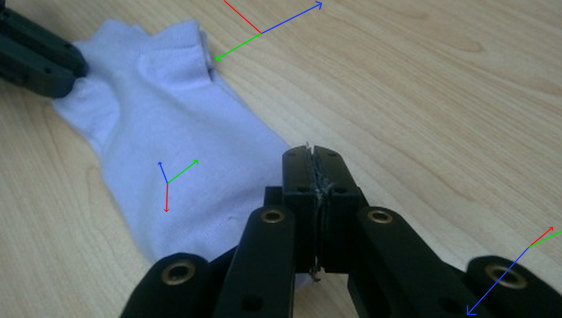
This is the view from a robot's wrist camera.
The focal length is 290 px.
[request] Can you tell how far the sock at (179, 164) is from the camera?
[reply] Around 12.4 cm
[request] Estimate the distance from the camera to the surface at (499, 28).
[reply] Around 19.2 cm
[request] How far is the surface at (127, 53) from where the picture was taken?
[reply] Around 16.9 cm
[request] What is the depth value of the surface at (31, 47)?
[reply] Around 15.6 cm
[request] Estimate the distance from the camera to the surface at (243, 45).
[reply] Around 18.9 cm
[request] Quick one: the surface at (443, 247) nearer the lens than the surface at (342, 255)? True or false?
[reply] False
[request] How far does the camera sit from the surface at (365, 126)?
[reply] Around 15.9 cm
